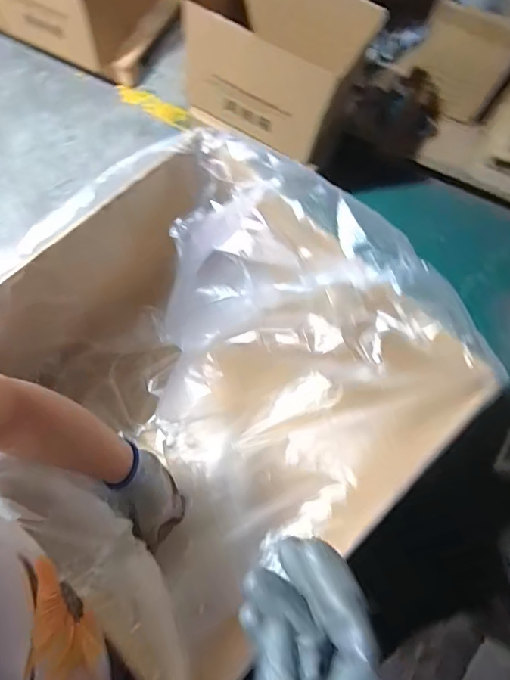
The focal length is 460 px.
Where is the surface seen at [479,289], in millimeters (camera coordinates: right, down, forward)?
(787, -196, 1727)

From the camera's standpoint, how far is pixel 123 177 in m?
0.497

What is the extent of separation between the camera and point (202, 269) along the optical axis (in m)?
0.472

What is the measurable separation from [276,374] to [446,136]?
4.443ft

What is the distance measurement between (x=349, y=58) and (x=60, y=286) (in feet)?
3.482

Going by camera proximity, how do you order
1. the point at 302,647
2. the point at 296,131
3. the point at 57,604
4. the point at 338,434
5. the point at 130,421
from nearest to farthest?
the point at 302,647
the point at 57,604
the point at 338,434
the point at 130,421
the point at 296,131

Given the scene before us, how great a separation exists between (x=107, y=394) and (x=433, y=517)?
3.435 ft

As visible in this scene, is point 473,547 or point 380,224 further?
point 473,547

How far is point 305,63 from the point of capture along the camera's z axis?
3.944 ft

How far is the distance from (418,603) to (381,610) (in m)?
0.097

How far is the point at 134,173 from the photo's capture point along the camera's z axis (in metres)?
0.502

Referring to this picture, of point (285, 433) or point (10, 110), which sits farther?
point (10, 110)

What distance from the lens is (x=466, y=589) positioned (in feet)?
3.998

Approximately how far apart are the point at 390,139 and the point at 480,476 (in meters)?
1.063

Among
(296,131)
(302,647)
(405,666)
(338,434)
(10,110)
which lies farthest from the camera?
(10,110)

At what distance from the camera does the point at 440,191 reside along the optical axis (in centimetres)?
162.0

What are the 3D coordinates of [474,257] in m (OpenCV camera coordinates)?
(0.766, -0.307, 1.708)

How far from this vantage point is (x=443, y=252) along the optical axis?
172.9cm

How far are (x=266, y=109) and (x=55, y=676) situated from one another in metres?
1.361

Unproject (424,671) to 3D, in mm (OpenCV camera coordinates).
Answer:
(360, 720, 1132)

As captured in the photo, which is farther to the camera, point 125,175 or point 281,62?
point 281,62

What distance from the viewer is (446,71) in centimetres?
141.9

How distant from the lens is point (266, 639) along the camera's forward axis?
0.233 metres
